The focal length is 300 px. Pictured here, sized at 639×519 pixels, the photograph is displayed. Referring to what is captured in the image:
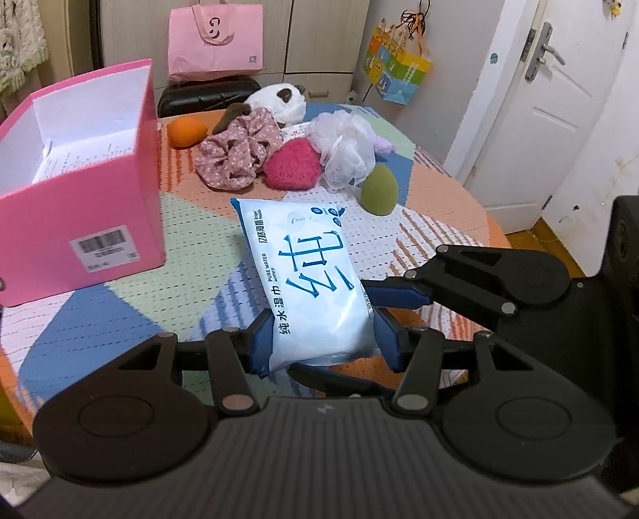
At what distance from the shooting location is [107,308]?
18.9cm

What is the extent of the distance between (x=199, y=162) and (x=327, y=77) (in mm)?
1106

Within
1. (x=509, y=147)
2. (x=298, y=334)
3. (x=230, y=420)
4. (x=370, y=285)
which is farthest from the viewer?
(x=509, y=147)

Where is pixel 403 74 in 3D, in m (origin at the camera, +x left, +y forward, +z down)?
(-0.261, 0.826, -0.561)

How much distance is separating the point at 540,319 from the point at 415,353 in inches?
3.09

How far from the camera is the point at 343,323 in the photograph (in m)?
0.156

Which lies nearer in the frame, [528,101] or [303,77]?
[528,101]

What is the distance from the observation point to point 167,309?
7.95 inches

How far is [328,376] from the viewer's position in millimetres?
136

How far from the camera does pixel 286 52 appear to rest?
3.281 feet

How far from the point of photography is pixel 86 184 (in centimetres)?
13.9

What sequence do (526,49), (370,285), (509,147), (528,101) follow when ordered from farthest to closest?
(509,147) → (528,101) → (526,49) → (370,285)

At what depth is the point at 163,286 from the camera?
0.706ft

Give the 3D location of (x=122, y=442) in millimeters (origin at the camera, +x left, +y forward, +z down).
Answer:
(38, 38, 37)

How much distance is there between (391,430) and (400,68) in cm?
100.1

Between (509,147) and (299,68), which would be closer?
(509,147)

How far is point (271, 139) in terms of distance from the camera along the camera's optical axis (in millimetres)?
307

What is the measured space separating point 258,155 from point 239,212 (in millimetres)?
124

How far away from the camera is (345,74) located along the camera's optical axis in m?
1.197

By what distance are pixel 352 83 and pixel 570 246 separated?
1.473 metres

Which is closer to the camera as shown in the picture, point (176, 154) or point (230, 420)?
point (230, 420)

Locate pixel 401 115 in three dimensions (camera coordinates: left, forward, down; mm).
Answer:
(-295, 1024, -495)

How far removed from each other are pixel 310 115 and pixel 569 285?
1.481 ft
